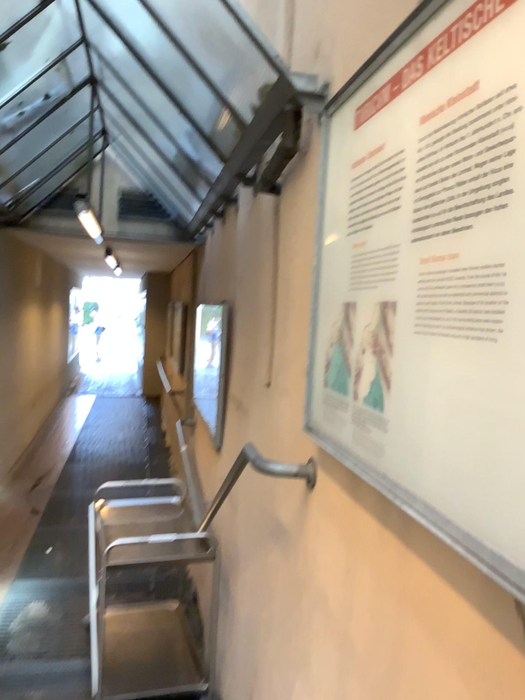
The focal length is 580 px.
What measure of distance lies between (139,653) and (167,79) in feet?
9.12

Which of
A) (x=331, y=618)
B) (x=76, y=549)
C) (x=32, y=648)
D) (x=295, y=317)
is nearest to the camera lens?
(x=331, y=618)

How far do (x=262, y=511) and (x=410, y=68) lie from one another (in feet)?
5.59

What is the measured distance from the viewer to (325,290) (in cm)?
150

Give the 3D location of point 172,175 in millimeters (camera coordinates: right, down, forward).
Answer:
(-591, -1119, 3779)

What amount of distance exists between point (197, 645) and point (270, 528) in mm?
1430

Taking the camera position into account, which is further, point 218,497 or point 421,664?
point 218,497

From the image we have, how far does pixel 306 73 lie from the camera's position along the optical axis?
1.92 meters

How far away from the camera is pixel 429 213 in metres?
0.98

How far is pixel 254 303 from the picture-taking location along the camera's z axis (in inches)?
109

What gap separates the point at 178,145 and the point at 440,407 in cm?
267

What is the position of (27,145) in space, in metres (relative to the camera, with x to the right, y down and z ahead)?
(-1.56, -1.34, 3.86)

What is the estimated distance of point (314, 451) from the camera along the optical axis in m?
1.70

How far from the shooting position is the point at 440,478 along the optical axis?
36.2 inches

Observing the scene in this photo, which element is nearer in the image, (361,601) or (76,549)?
(361,601)

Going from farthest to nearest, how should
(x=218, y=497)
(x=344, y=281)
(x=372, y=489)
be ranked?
(x=218, y=497) → (x=344, y=281) → (x=372, y=489)

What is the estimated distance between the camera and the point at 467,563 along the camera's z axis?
892 millimetres

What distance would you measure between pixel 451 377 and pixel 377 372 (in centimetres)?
28

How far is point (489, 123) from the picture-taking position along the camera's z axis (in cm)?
82

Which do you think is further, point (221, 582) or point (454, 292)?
point (221, 582)

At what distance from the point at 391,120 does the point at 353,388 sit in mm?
559

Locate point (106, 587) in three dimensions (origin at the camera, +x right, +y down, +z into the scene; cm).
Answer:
(-108, 165, 401)

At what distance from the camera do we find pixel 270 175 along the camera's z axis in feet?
7.32
